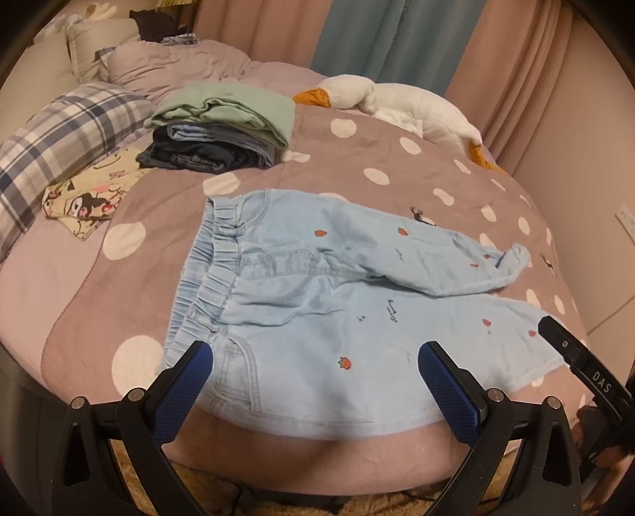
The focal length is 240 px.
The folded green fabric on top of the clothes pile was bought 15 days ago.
- How far is point (424, 455) from where the picture was taken?
- 0.189 m
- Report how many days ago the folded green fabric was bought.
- The folded green fabric was bought 15 days ago.
- How far does point (336, 332) lie from the point of view of this shot?
- 0.248 m
- distance camera the blue pants near (318, 294)
- 0.272 m
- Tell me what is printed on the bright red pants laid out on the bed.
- The pants are light blue, with small strawberries and hearts.
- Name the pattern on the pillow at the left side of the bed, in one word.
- Plaid
- Distance of point (237, 381) from camera < 0.09 m? Yes or no?
- No
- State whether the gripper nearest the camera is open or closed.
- The gripper is open.
